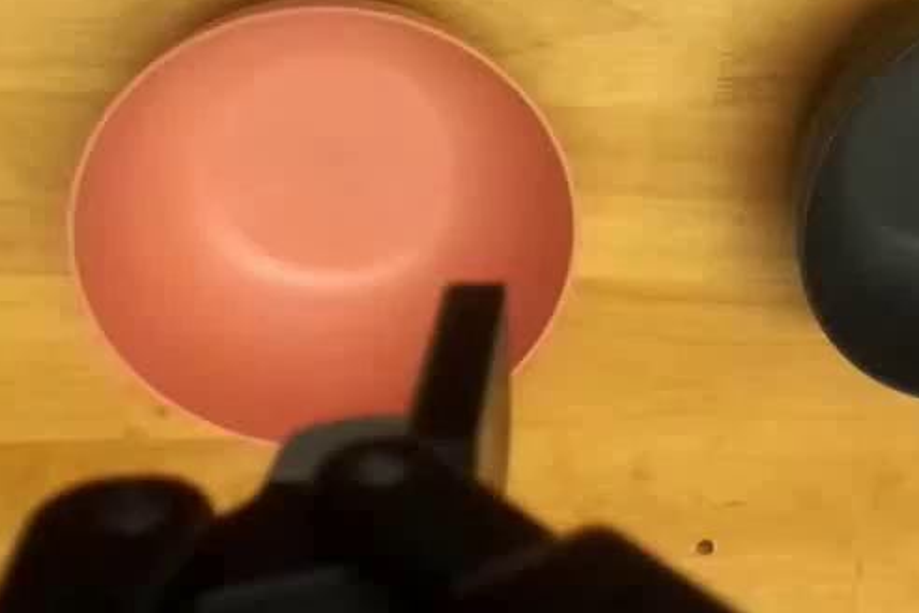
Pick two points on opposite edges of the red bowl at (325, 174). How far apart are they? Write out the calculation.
True size ≈ 17.2 cm
Edges: (88, 308), (543, 120)
Apparent size = √((543 - 88)² + (308 - 120)²) = 492 px
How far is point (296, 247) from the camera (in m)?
0.55
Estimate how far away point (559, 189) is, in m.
0.51
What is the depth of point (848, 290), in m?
0.57
